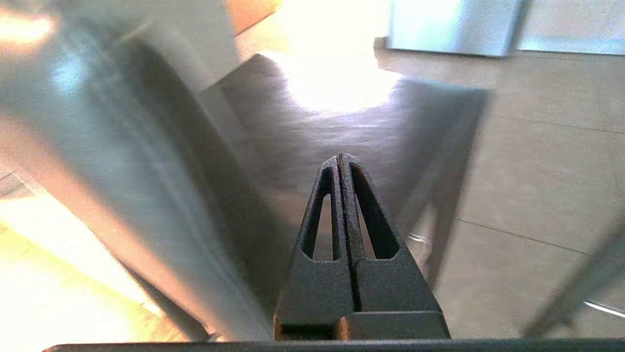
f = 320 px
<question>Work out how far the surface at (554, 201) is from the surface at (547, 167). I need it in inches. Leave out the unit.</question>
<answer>6.1</answer>
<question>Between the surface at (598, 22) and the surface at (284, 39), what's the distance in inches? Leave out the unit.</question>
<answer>69.3</answer>
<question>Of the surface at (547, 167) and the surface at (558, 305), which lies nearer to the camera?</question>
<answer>surface at (558, 305)</answer>
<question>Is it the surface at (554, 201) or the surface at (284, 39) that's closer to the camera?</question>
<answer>surface at (554, 201)</answer>
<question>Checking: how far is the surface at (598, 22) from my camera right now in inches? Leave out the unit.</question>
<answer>55.6</answer>
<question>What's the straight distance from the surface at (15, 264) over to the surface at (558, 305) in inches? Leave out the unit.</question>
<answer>59.9</answer>
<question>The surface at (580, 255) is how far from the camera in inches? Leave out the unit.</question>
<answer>32.5</answer>
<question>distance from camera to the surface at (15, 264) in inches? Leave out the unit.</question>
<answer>41.0</answer>
